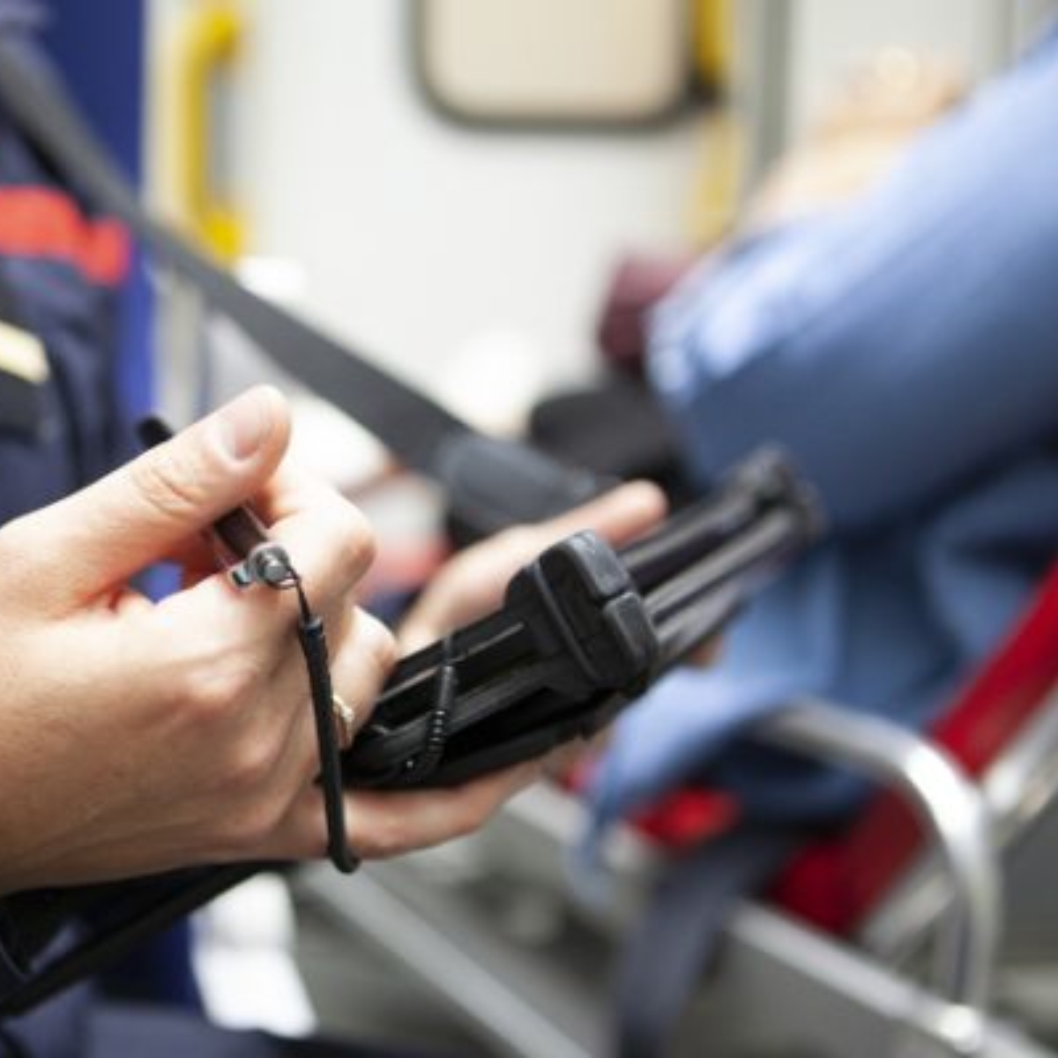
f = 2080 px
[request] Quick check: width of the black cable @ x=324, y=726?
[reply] About 5 millimeters.
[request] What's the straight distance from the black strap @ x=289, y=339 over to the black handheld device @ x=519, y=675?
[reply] About 243 millimeters.
